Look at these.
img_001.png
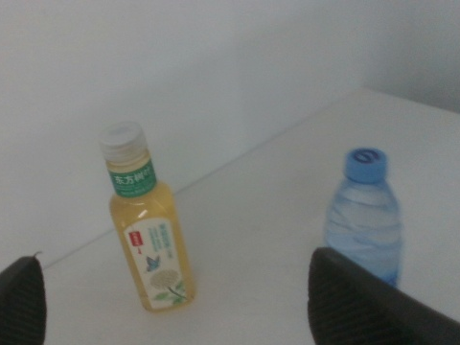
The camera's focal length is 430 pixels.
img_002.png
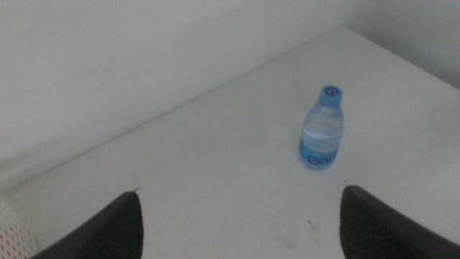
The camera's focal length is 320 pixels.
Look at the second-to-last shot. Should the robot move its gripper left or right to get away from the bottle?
right
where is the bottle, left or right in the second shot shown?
right
